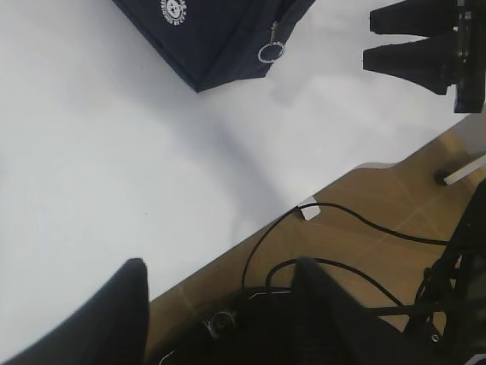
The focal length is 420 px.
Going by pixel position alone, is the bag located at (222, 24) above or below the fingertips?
above

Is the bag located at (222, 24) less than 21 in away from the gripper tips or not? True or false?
true

